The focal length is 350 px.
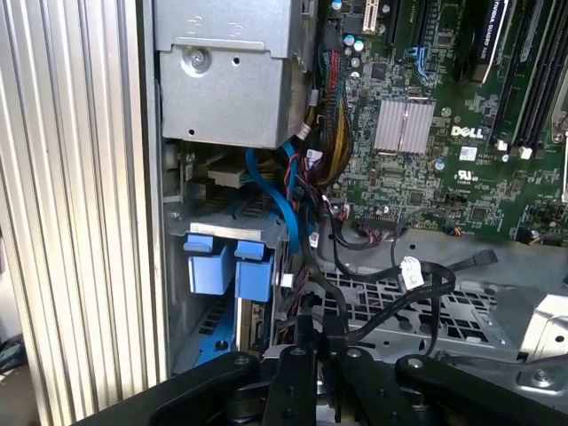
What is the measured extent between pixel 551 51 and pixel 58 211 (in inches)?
19.67

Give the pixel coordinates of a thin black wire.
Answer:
[331,288]

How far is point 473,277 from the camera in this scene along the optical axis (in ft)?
1.137

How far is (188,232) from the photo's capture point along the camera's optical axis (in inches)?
8.43

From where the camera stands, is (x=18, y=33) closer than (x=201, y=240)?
No

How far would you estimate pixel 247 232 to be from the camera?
0.209 meters

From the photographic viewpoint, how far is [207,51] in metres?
0.171

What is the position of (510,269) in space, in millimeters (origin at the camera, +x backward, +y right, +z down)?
(-338, 220, 51)

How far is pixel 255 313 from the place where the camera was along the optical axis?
0.232 m

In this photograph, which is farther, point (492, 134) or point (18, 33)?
point (18, 33)

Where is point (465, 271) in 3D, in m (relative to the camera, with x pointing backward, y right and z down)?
(-0.345, 0.179, 0.053)

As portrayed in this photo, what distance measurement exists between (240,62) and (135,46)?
0.169 feet

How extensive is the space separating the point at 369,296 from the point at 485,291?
0.413ft

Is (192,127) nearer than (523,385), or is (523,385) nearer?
(192,127)

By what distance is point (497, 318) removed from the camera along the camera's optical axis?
0.987ft

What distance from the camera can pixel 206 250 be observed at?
21.0 centimetres

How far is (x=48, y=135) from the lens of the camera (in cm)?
37.6

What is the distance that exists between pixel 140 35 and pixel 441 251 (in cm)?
31.1
